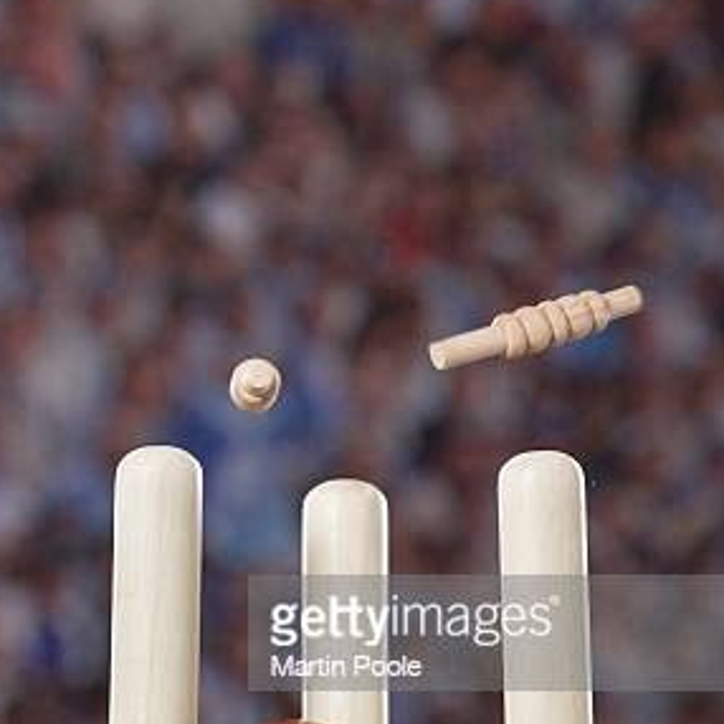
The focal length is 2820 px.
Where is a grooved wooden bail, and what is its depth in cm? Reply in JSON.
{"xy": [537, 327], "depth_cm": 135.2}
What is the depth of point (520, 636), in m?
1.26
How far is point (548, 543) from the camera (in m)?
1.26
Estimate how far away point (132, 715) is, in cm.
126.6
